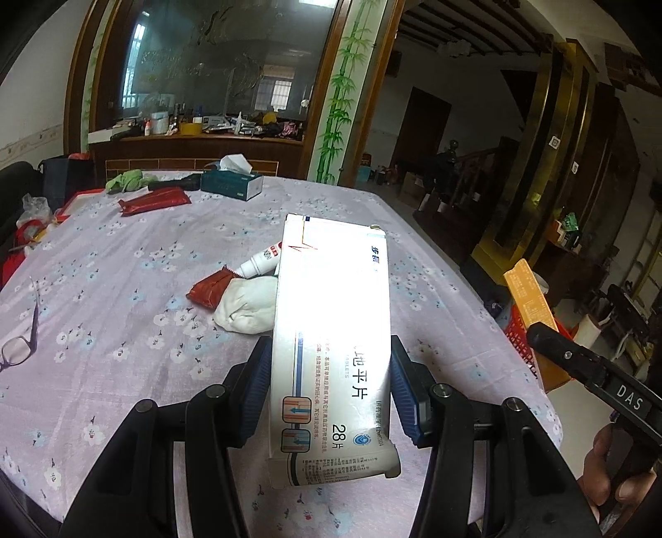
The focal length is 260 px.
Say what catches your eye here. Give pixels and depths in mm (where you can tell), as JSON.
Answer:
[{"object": "tissue box", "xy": [232, 184], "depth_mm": 558}, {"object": "red wrapper", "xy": [209, 290], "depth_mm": 271}, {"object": "white tube", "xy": [263, 263], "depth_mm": 328}, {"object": "white medicine box", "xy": [333, 331], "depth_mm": 104}, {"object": "tablecloth", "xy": [104, 290]}, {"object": "crumpled white tissue", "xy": [248, 308], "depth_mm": 252}]

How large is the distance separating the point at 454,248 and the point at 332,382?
278.0 cm

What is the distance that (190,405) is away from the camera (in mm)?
64

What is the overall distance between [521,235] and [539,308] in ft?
6.704

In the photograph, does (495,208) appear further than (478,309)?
Yes

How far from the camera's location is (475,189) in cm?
299.1

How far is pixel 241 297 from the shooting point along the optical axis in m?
0.253

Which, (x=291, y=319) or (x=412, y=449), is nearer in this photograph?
(x=291, y=319)

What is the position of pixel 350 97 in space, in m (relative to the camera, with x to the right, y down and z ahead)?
(0.107, -0.929, 1.091)

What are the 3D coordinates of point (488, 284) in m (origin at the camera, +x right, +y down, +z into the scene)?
(1.393, 0.074, 1.932)

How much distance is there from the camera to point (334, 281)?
112 millimetres

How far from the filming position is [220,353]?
23.7 centimetres

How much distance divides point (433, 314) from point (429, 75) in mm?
5276

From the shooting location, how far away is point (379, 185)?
4.243m

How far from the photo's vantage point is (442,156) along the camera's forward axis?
2.757 meters

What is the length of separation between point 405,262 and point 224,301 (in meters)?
0.358

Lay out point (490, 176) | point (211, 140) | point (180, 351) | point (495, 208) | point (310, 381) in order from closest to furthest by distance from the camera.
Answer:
point (310, 381)
point (180, 351)
point (211, 140)
point (495, 208)
point (490, 176)

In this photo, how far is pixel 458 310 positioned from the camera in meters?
0.386
